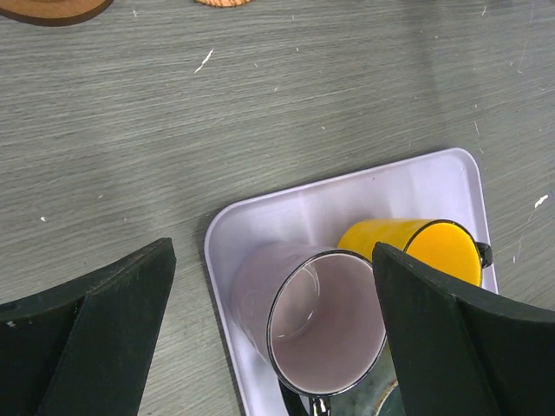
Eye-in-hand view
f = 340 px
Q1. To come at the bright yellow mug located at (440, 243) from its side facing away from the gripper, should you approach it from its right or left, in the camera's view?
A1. right

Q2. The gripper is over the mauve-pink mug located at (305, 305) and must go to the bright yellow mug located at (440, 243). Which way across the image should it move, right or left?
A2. right

